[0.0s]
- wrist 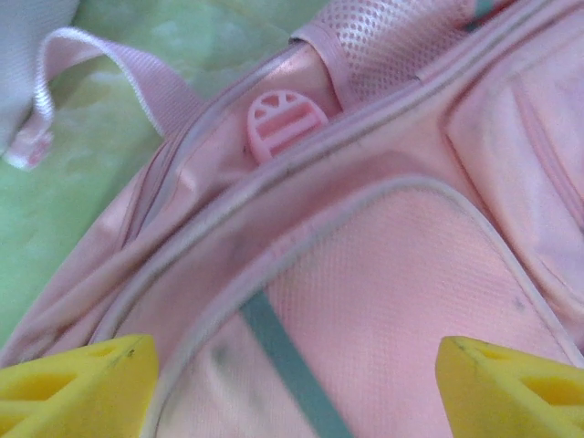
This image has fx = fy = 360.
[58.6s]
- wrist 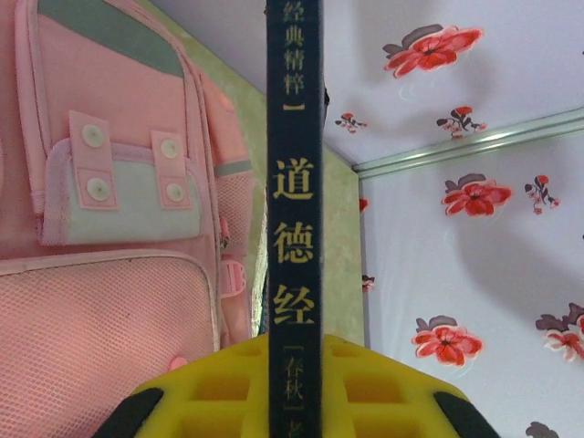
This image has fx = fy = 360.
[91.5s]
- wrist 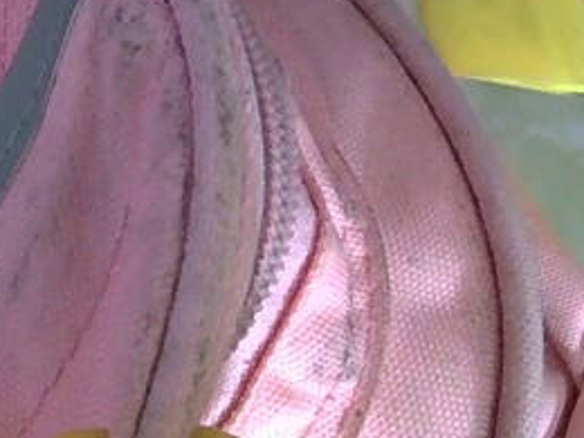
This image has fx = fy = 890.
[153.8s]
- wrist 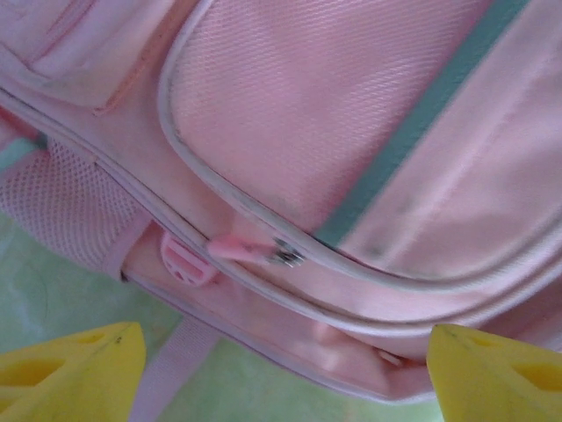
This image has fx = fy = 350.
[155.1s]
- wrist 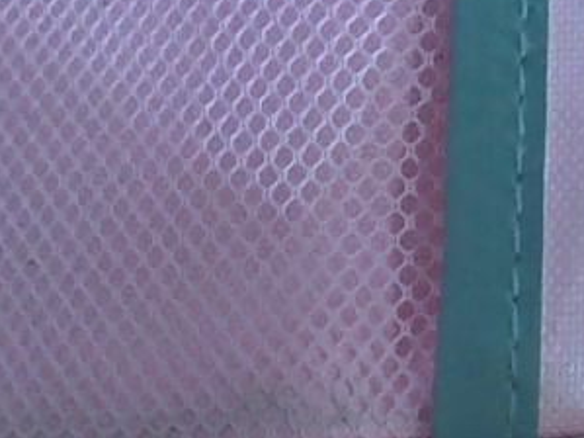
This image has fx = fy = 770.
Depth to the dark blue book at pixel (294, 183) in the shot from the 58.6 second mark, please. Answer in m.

0.054

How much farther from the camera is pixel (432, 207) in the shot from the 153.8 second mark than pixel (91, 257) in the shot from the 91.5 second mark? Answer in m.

0.024

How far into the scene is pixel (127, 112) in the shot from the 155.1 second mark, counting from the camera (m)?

0.091

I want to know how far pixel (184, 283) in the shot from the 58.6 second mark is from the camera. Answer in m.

0.246

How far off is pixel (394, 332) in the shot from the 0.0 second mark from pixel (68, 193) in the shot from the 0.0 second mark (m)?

0.135

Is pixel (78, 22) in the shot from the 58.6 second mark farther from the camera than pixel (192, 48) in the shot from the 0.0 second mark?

yes

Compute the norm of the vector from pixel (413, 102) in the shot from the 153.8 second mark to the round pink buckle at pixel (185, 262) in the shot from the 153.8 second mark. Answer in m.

0.127

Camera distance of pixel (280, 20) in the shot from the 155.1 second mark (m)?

0.088

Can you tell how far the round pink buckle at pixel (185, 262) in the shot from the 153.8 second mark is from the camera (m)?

0.175

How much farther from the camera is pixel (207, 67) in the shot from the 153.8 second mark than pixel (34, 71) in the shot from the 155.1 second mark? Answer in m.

0.031

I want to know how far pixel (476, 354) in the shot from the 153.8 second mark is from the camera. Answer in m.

0.072

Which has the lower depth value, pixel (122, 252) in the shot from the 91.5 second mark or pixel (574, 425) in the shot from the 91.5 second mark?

pixel (122, 252) in the shot from the 91.5 second mark

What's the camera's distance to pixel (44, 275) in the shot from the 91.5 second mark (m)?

0.096

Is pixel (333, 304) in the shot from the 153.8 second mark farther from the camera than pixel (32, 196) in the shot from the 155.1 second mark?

yes

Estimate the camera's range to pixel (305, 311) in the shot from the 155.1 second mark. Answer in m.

0.082

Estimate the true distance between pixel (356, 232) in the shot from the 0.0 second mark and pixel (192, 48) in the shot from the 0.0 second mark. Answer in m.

0.114

